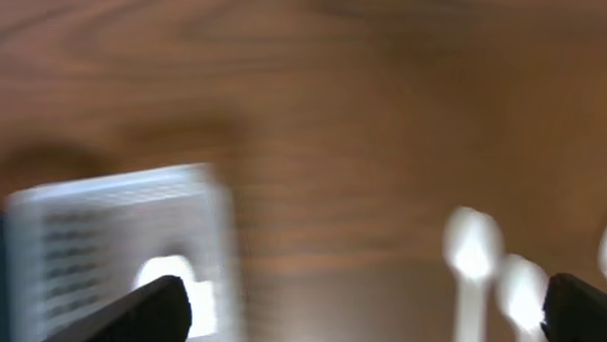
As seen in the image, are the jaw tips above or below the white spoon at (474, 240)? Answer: The jaw tips appear below the white spoon at (474, 240) in the image.
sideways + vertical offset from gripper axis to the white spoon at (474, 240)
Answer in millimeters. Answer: In gripper coordinates, pointing the fingers straight at the white spoon at (474, 240) calls for a shift of 106 mm right and 152 mm down.
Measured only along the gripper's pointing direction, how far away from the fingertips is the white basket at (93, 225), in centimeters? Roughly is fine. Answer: Approx. 21 cm.
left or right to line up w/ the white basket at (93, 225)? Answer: I'd say left.
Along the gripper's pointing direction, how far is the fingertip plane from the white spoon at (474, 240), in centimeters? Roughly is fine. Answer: Close to 24 cm.
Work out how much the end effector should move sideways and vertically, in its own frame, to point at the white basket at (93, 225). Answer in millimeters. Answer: The gripper should go 231 mm left and 122 mm down.
